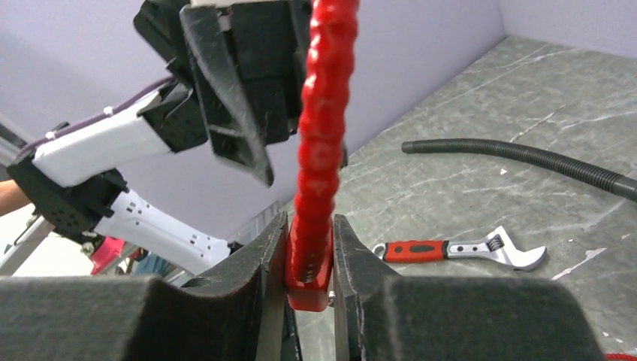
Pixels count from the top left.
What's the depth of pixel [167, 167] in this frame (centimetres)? 77.5cm
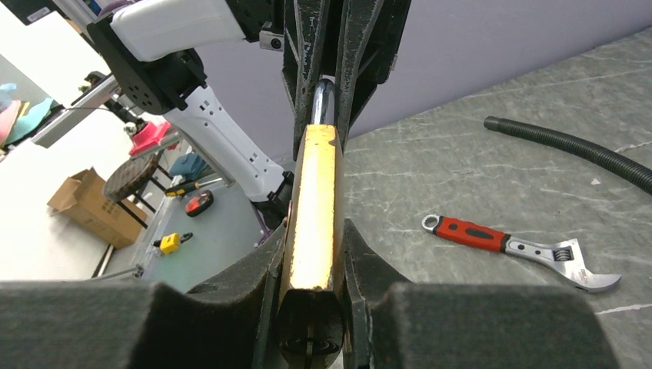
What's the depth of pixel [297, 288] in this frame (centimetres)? 7.2cm
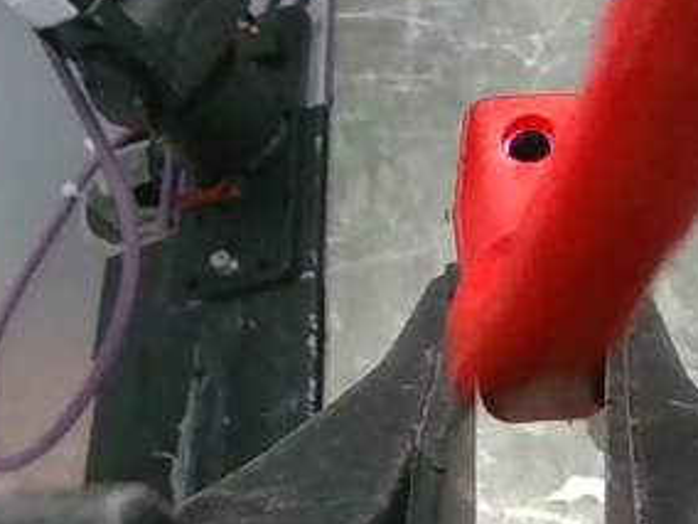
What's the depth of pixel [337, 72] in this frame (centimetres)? 63.8cm
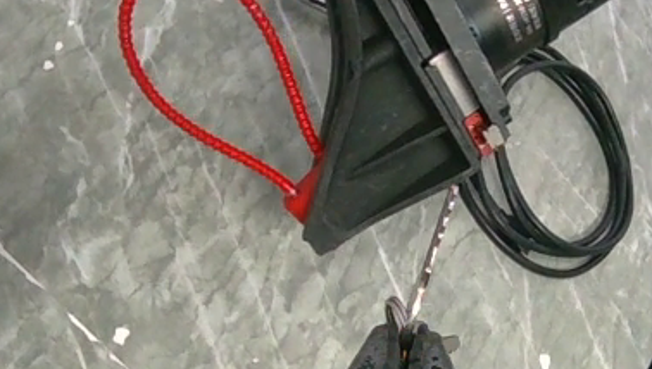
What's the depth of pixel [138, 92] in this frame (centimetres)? 36.6cm
